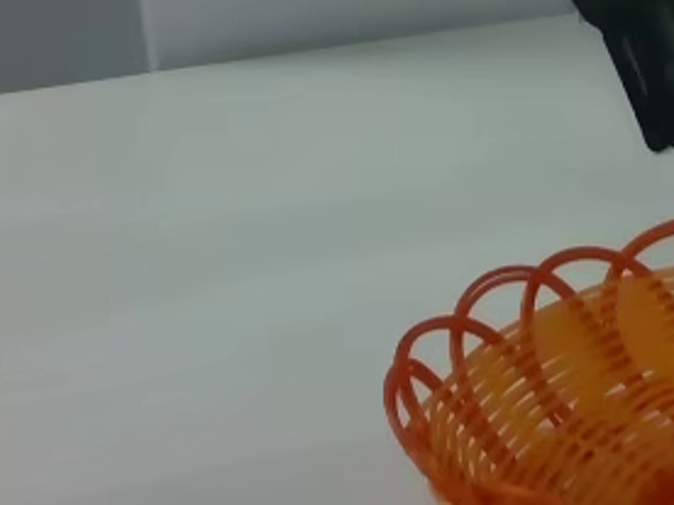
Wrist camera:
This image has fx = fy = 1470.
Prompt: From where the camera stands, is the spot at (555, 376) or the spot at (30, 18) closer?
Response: The spot at (555, 376), I think.

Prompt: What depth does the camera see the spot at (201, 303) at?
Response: The spot at (201, 303) sits about 0.50 m away.

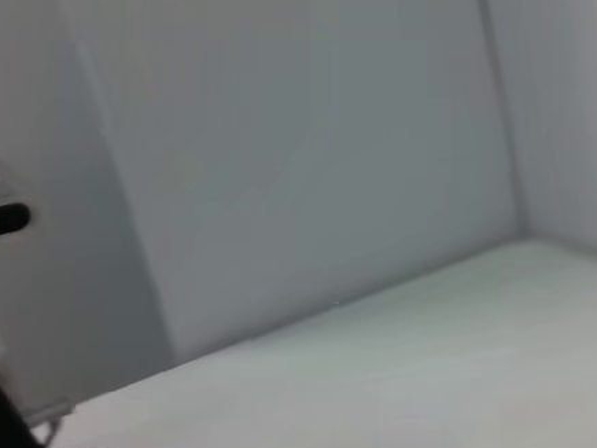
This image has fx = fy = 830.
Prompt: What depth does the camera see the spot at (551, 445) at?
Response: The spot at (551, 445) sits about 0.49 m away.

